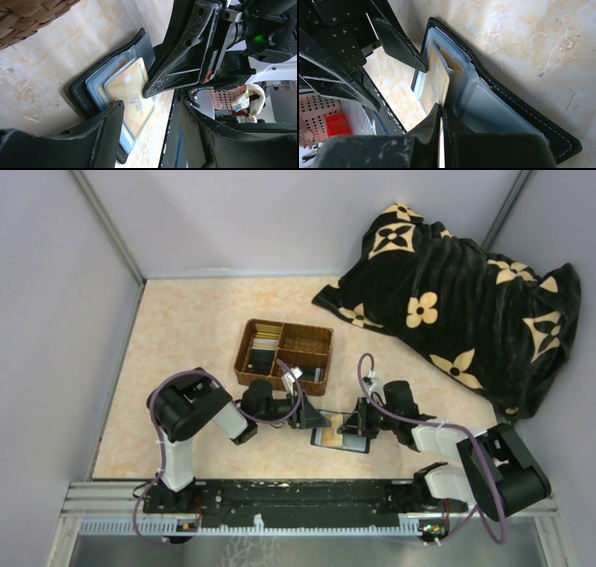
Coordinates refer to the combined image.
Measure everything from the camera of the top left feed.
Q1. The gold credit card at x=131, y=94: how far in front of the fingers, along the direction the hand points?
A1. Approx. 1.7 cm

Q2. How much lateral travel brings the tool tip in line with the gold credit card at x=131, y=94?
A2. 2.1 cm to the left

